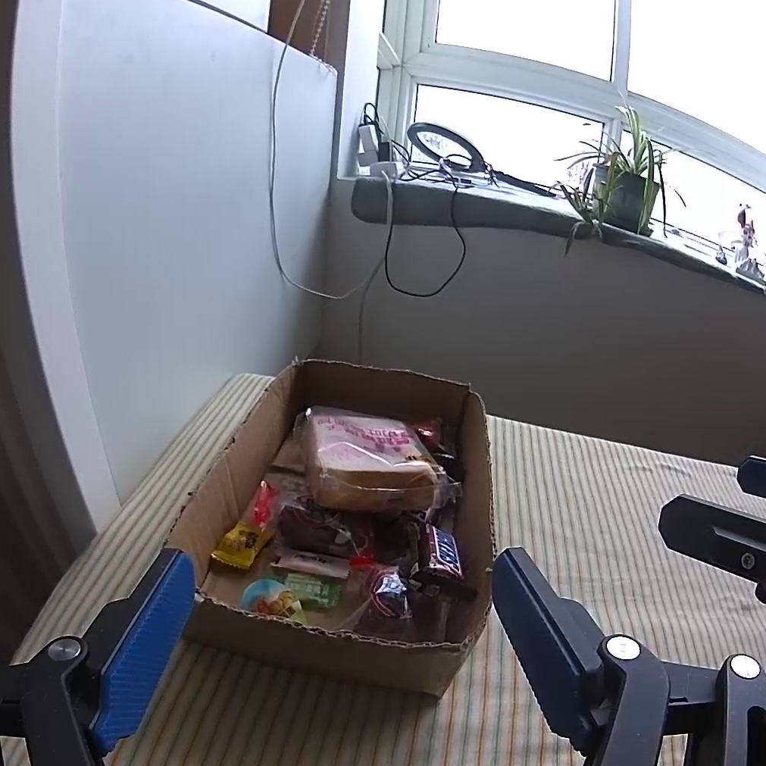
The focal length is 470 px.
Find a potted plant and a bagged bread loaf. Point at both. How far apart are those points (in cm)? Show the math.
Potted plant: pixel (625, 182), depth ~ 61.5 cm
Bagged bread loaf: pixel (364, 456), depth ~ 30.6 cm
Gap in the image plane ~ 64.6 cm
Depth gap = 61.5 - 30.6 = 30.9 cm
Total distance = sqrt(gap in the image plane**2 + depth gap**2) = sqrt(64.6**2 + 30.9**2) = 71.6 cm
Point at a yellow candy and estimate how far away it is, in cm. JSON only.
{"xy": [243, 540], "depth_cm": 29.2}
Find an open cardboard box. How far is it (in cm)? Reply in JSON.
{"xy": [477, 501], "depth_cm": 30.2}
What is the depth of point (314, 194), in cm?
66.7
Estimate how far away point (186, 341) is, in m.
0.41
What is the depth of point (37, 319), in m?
0.21
